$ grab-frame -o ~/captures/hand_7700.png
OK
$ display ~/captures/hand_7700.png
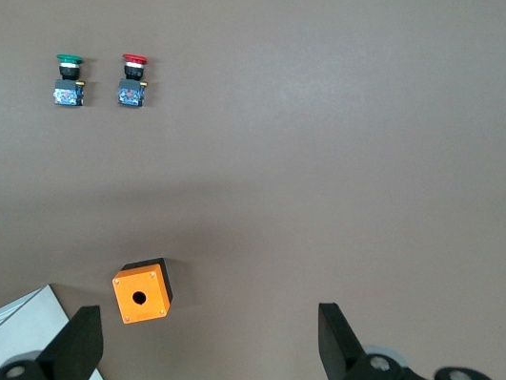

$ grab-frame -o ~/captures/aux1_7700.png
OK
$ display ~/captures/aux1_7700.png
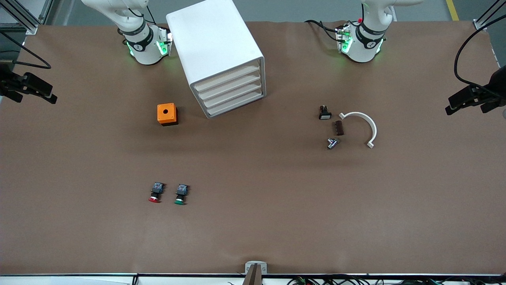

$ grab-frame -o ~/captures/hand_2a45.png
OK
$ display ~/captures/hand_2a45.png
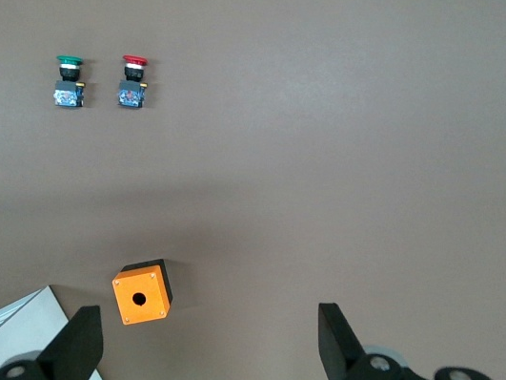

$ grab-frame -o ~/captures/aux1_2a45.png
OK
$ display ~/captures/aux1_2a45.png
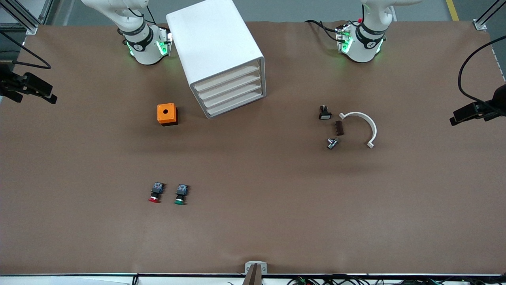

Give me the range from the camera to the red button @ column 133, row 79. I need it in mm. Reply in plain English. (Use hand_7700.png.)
567mm or so.
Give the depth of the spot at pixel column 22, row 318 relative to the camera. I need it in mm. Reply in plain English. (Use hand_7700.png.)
The camera is 543mm from the spot at pixel column 22, row 318.
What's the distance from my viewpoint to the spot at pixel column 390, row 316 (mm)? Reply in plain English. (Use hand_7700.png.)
Maybe 673mm.
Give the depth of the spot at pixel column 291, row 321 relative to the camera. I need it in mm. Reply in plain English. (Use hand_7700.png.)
669mm.
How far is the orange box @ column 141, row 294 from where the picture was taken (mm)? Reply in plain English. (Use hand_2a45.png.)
I'd estimate 596mm.
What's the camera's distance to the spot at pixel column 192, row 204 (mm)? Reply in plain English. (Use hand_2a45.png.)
Roughly 627mm from the viewpoint.
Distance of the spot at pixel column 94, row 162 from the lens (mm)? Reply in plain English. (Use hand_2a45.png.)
It's roughly 609mm from the lens.
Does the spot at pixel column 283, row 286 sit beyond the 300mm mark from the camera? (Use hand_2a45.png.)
yes
